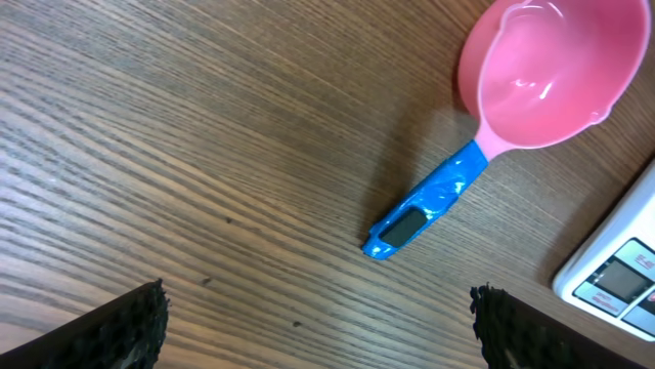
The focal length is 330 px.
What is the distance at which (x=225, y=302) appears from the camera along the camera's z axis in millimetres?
185

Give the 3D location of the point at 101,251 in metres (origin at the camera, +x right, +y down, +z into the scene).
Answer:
(-0.109, 0.032, 0.158)

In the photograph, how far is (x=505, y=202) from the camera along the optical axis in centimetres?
20.9

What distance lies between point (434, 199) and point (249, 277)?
10.8 centimetres

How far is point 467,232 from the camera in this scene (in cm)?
21.0

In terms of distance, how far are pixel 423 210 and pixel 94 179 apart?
0.156 m

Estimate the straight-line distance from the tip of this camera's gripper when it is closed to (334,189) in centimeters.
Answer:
8.7

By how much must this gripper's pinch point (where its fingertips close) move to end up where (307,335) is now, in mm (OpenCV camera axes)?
(-12, 61, 113)

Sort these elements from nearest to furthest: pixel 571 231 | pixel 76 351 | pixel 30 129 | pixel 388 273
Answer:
pixel 76 351
pixel 30 129
pixel 388 273
pixel 571 231

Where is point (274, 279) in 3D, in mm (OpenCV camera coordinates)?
(-30, 53, 187)

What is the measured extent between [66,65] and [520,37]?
0.665 ft

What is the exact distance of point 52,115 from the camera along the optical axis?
0.133 meters

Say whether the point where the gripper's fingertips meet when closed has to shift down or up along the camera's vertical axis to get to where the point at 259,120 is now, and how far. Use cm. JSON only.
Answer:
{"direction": "up", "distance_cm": 6.4}

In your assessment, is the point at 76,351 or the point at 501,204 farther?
the point at 501,204

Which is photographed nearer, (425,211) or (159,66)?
(159,66)

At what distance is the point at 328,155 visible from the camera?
0.553ft

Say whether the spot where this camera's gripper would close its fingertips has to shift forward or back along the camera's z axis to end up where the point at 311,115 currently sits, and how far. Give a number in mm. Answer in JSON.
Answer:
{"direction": "forward", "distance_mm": 64}

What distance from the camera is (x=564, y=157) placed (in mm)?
208

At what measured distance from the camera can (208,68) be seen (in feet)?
0.463

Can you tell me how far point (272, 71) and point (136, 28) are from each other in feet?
0.181

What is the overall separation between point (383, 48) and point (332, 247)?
4.24 inches

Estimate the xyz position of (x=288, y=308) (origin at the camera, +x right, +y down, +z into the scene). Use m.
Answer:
(-0.024, 0.073, 0.197)

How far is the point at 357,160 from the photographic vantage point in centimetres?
17.3

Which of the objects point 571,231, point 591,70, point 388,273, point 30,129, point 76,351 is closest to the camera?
point 76,351

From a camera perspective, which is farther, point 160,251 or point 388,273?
point 388,273

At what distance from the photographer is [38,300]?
0.159 metres

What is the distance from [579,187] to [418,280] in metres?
0.126
